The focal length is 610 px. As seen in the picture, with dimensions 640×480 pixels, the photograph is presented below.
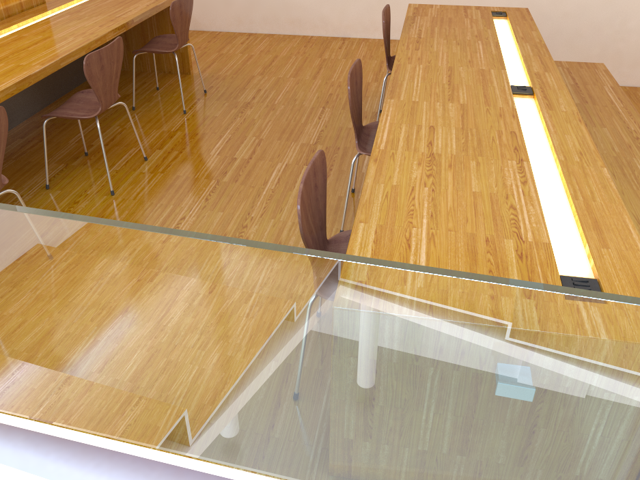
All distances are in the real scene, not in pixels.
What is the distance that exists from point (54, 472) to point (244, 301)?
1.09m

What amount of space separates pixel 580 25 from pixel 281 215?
12.3 feet

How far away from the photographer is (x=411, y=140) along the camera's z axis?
2.14 meters

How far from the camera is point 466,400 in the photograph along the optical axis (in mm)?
1352

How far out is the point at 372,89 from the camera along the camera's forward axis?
4393 mm

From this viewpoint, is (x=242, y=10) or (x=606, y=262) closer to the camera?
(x=606, y=262)

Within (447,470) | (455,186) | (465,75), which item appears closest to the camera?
(447,470)

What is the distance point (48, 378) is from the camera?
172 cm

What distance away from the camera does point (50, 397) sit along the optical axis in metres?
1.76

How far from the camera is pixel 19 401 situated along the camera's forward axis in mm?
1817

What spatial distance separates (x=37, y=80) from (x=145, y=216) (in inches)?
31.6

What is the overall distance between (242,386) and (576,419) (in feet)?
2.53

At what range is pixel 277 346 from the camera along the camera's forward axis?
1413mm

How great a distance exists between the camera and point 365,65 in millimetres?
4856

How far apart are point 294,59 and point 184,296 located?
12.9 ft

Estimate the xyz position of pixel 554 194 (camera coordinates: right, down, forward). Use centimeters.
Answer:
(72, -14, 186)

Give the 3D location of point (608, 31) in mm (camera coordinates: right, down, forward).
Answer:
(2459, -1773, 5183)

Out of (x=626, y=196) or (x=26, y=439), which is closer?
(x=26, y=439)

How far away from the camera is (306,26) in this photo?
220 inches

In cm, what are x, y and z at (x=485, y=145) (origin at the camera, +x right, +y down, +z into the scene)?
(58, -33, 211)

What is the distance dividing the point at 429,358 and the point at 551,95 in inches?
65.4

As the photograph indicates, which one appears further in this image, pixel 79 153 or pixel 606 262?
pixel 79 153

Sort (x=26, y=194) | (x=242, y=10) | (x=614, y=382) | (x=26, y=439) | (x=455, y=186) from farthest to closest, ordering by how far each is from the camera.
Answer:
(x=242, y=10)
(x=26, y=194)
(x=26, y=439)
(x=455, y=186)
(x=614, y=382)
